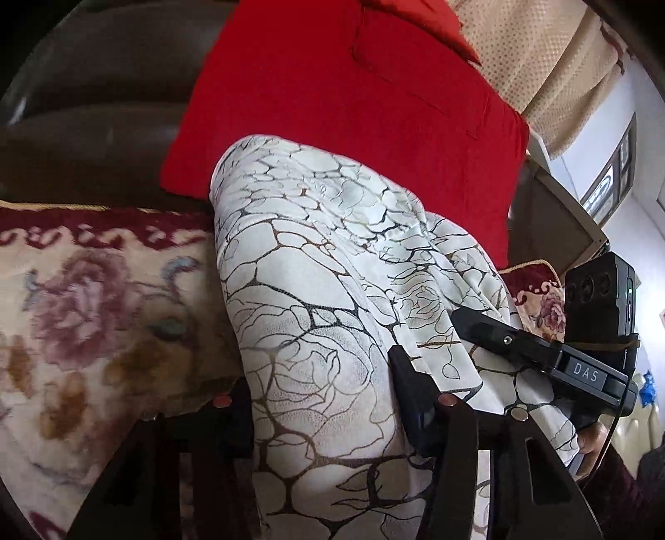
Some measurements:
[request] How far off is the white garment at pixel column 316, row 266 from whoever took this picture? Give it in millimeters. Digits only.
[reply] 112
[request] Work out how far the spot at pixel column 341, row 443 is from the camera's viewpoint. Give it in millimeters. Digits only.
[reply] 74
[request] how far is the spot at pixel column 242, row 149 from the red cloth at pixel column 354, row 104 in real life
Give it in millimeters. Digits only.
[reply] 301
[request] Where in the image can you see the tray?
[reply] No tray in view
